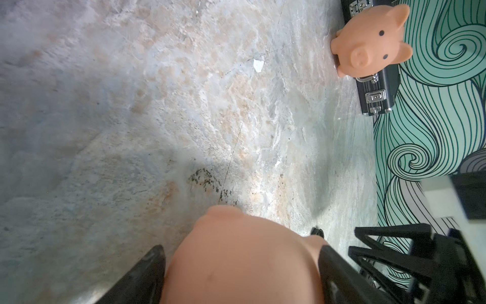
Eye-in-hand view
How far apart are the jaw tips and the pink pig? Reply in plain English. About 0.373m.
